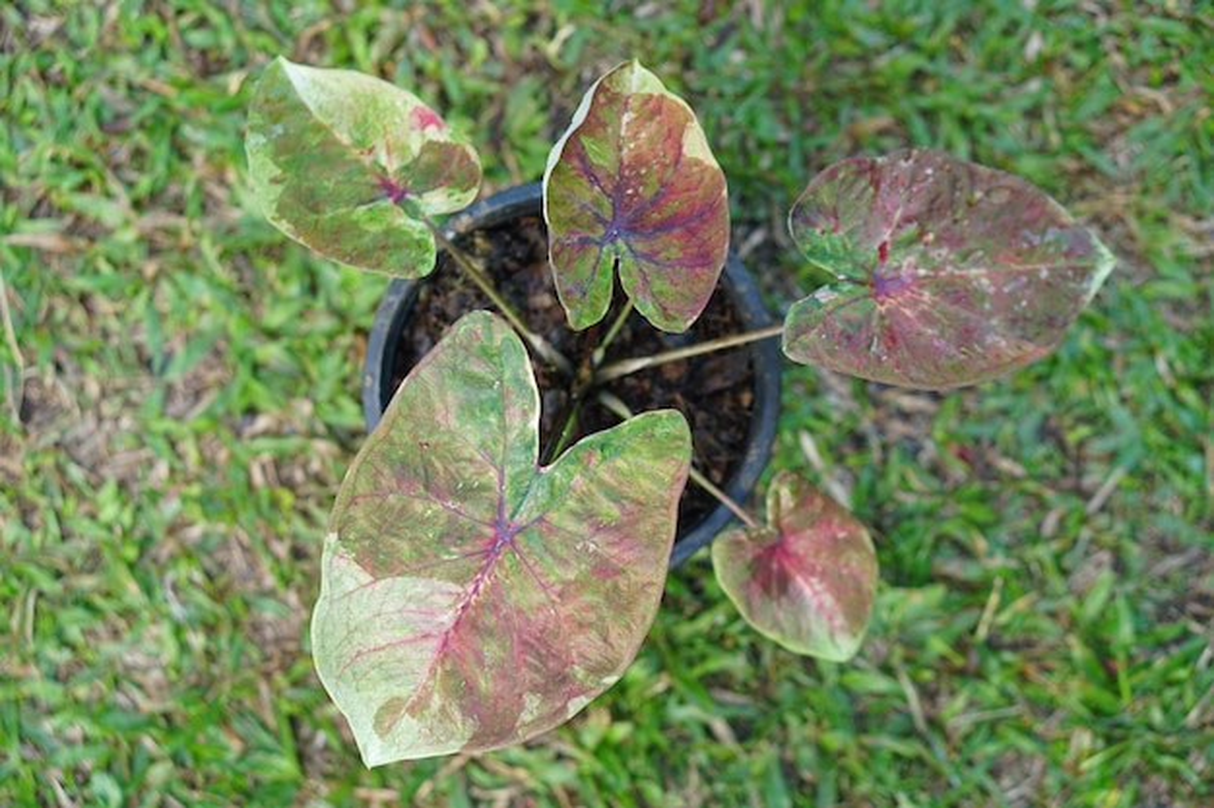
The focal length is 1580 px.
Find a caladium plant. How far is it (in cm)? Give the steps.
Pixel: (596, 518)
Endpoints: (322, 559), (1032, 186)
Apparent size = sqrt((1032 - 322)^2 + (559 - 186)^2) = 802 px
Real size ≈ 25.9 cm
Depth = focal length * real size / apparent size = 1580 * 25.9 / 802 = 51.0 cm
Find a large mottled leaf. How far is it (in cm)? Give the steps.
Pixel: (487, 557)
Endpoints: (386, 762), (526, 355)
Apparent size = sqrt((526 - 386)^2 + (762 - 355)^2) = 430 px
Real size ≈ 13.5 cm
Depth = focal length * real size / apparent size = 1580 * 13.5 / 430 = 49.6 cm
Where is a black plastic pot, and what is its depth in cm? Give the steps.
Pixel: (732, 287)
Endpoints: (390, 287), (774, 419)
Apparent size = sqrt((774 - 390)^2 + (419 - 287)^2) = 406 px
Real size ≈ 16.2 cm
Depth = focal length * real size / apparent size = 1580 * 16.2 / 406 = 63.0 cm
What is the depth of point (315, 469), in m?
0.766
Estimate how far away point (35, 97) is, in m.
0.779
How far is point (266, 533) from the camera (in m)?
0.763
